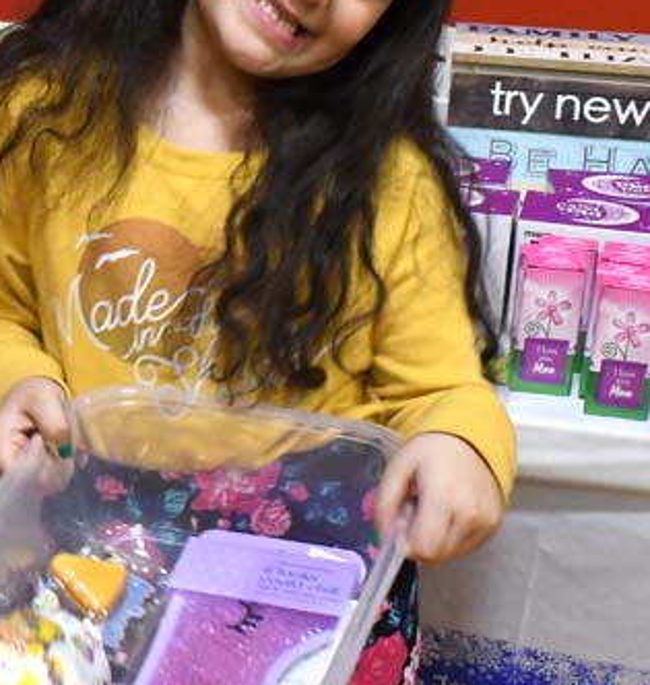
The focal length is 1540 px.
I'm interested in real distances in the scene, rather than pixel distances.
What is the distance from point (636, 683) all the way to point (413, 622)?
0.71 feet

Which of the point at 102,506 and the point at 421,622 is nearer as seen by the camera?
the point at 102,506

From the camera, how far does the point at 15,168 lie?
1.06 metres

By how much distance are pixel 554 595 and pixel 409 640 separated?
15cm

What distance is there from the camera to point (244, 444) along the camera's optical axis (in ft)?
3.33

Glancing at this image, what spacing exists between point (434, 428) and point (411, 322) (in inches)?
3.4

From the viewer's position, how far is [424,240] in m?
1.03

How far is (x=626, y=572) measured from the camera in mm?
1164

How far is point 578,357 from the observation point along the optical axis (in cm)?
114

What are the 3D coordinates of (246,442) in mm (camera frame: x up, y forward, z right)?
(-66, 1016, -52)

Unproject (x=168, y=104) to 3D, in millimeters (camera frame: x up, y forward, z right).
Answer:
(164, 1056, -108)

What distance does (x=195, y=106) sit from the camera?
3.46 ft

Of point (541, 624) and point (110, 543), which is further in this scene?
point (541, 624)

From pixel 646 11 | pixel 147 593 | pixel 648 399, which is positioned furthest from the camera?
pixel 646 11

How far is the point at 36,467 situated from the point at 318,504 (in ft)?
0.60

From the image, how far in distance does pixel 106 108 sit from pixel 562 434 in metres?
0.39

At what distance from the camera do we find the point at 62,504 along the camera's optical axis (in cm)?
100

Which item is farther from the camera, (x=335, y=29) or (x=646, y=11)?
(x=646, y=11)

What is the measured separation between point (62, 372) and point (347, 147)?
0.82 ft

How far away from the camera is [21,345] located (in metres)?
1.07

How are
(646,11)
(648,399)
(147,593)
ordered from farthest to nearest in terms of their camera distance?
(646,11) → (648,399) → (147,593)

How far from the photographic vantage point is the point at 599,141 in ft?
3.96

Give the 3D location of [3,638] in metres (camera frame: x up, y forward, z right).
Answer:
(-0.16, 0.84, -0.18)
